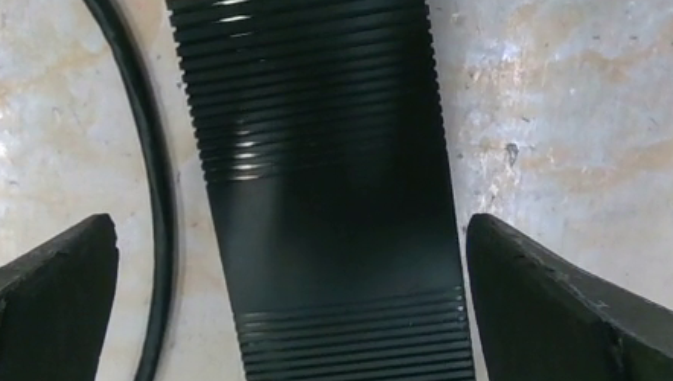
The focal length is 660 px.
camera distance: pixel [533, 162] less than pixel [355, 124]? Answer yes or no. no
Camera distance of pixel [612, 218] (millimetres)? 204 mm, roughly.
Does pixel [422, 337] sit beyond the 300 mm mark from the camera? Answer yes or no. no
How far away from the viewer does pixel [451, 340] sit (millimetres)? Maybe 188 mm.
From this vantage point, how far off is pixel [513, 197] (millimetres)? Pixel [513, 197] sits about 203 mm away.
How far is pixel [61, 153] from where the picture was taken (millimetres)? The camera is 203 mm from pixel [61, 153].
